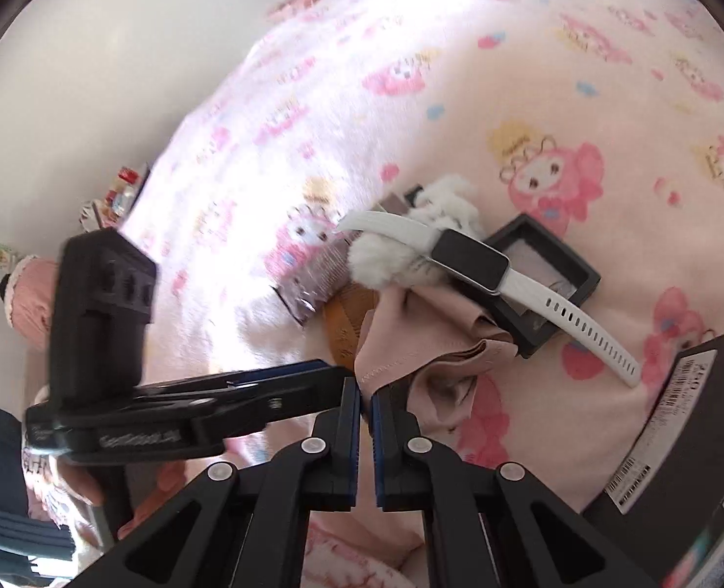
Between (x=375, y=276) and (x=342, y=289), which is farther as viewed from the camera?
(x=342, y=289)

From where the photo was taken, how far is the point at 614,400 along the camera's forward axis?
117 mm

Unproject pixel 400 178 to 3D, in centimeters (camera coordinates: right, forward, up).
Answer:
(3.0, 22.3, 9.1)

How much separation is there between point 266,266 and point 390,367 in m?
0.175

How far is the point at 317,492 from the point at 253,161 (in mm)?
357

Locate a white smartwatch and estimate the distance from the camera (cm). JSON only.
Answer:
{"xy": [471, 261], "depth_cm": 15.0}

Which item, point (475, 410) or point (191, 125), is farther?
point (191, 125)

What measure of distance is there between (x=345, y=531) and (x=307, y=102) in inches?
17.72

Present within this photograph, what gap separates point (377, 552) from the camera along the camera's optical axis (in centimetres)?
15.7

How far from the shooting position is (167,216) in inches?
15.50

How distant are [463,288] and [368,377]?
0.249 ft

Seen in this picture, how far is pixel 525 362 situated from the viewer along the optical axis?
15.0 centimetres

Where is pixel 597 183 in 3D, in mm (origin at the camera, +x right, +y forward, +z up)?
(159, 147, 77)

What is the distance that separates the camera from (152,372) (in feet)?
0.952

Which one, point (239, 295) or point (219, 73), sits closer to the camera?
point (239, 295)

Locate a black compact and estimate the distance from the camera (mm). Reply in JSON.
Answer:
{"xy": [582, 287], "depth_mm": 130}

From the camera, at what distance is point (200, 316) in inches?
11.18

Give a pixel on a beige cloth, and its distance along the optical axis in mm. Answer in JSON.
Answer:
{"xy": [417, 325], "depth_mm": 143}

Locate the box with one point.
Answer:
(686, 413)

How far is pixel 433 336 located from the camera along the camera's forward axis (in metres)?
0.138

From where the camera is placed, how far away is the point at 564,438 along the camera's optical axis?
0.124 m
